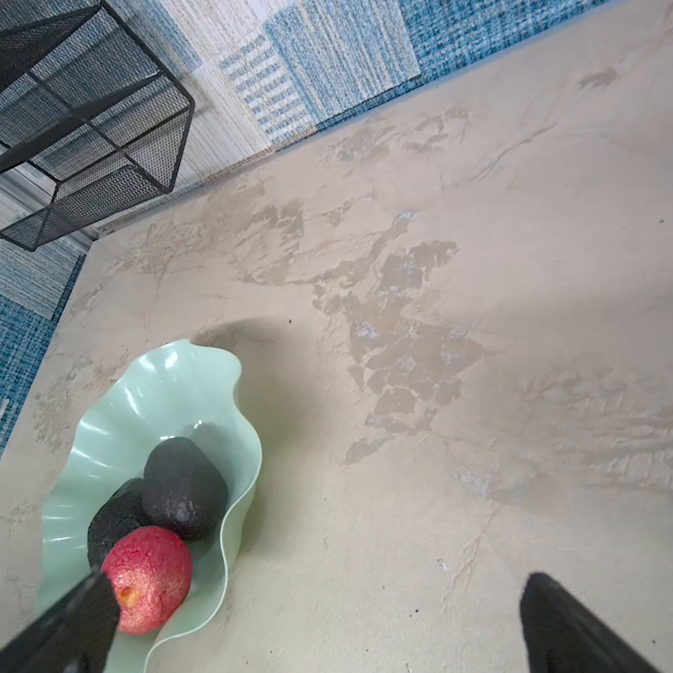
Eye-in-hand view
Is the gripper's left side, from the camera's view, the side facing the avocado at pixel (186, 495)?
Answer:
Yes.
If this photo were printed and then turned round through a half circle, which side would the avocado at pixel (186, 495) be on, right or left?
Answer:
Right.
